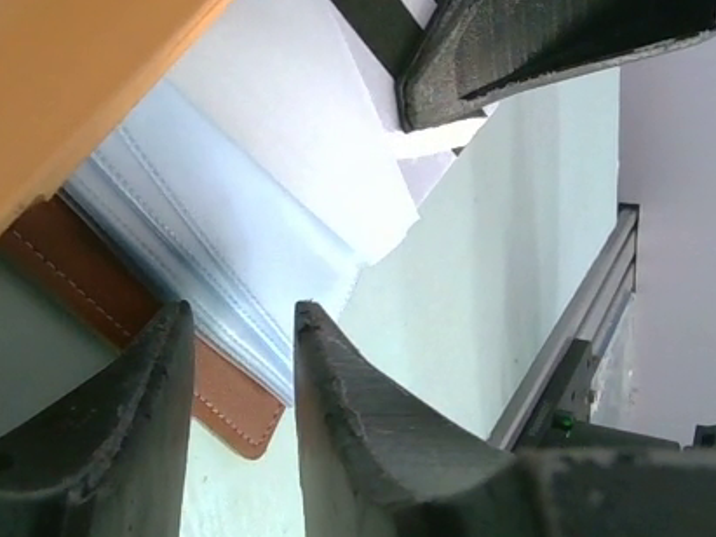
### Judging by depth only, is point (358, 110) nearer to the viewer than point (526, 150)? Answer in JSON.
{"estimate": true}

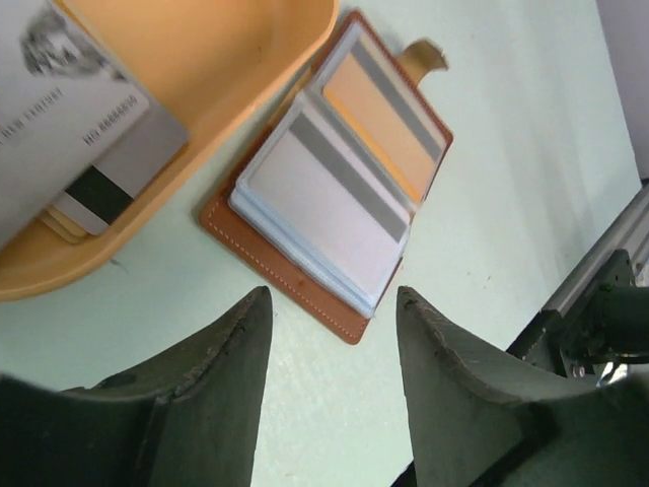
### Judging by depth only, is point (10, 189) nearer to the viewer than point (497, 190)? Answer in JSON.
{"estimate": true}

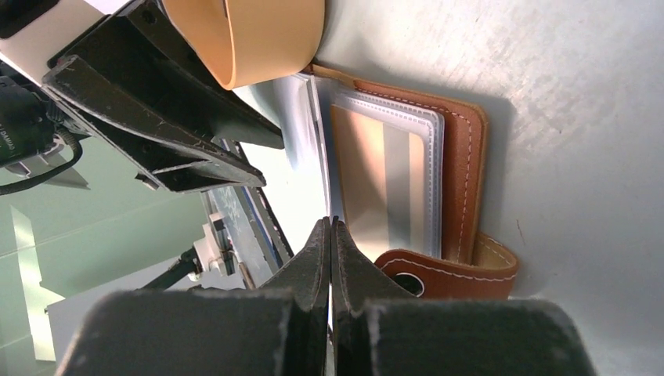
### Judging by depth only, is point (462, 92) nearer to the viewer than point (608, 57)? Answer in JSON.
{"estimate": false}

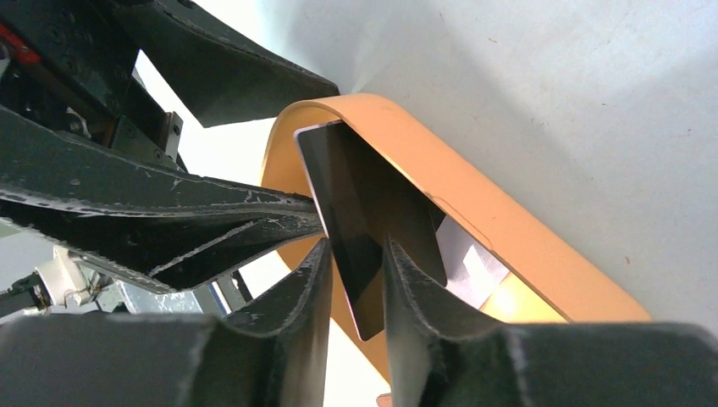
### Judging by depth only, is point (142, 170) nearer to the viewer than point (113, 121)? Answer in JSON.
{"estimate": true}

